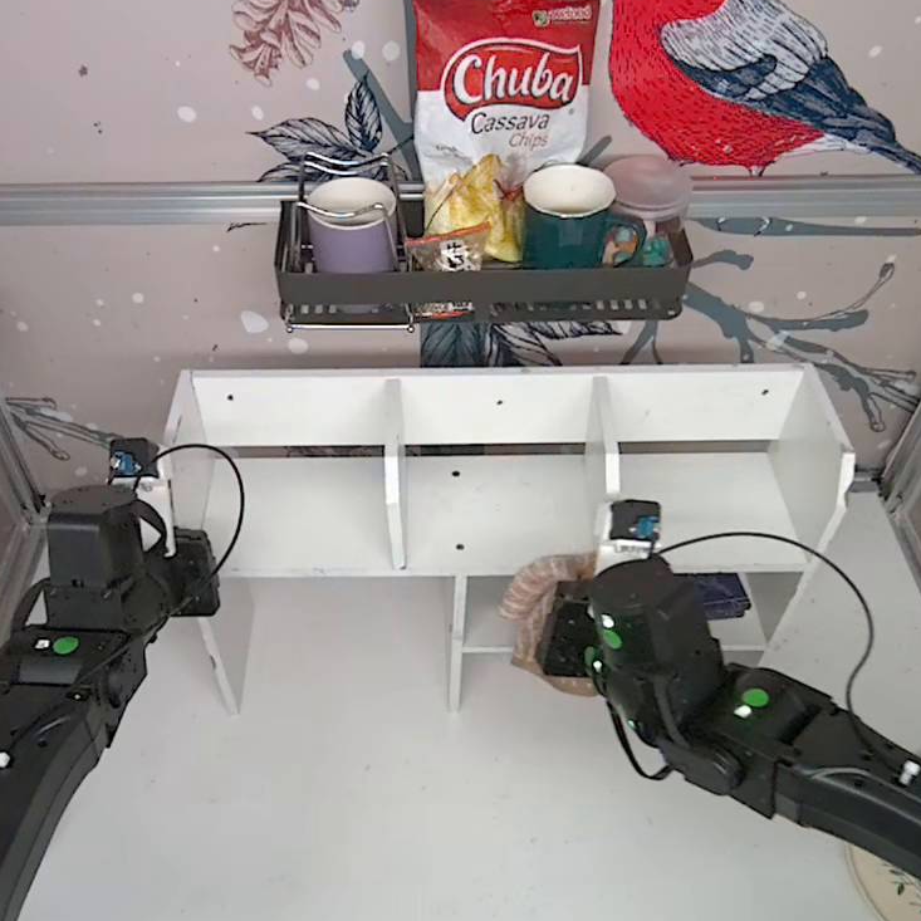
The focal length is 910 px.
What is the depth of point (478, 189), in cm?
84.2
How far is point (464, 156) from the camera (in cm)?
82.6
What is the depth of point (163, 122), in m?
0.92
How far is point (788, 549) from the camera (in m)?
0.70
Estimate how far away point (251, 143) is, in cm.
93.3
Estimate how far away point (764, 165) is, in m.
0.97
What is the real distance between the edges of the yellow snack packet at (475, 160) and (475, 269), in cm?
9.5
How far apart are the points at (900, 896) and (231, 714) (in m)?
0.70
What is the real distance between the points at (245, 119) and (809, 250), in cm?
64.1
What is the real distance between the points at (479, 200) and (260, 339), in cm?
37.7
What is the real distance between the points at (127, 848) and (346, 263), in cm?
61.1
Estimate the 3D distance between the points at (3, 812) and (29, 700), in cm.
8.0
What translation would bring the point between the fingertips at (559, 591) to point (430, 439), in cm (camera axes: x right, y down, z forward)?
-11.3, -14.4, 7.4
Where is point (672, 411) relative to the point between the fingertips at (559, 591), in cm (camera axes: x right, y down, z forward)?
11.6, -16.9, 6.0
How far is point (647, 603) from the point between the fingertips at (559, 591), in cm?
23.1
